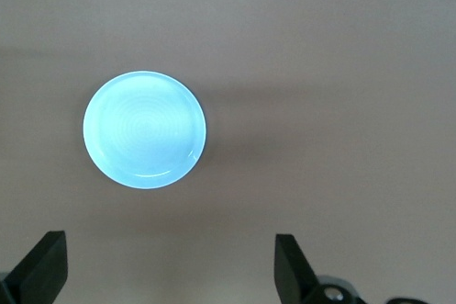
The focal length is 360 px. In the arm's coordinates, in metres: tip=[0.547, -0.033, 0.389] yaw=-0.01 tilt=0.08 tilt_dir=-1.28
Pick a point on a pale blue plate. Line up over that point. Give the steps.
Pale blue plate: pixel (143, 120)
Spot straight below the gripper: (181, 103)
Offset right in the image ≈ -0.060 m
Offset up in the image ≈ -0.027 m
Image right, in the arm's axes = (cos(yaw), sin(yaw)) = (cos(-0.01), sin(-0.01)) = (1.000, -0.010)
Image up, in the arm's axes = (-sin(yaw), cos(yaw)) = (0.010, 1.000)
Move = offset right × image right + offset up × image up = -0.060 × (1.000, -0.010) + (-0.027) × (0.010, 1.000) = (-0.060, -0.026) m
Goal = tip + move = (0.547, -0.033) + (-0.060, -0.026) = (0.487, -0.059) m
Distance to move = √((-0.060)² + (-0.026)²) = 0.065 m
Already lined up (within 0.02 m)? 0.065 ≥ 0.02, so no
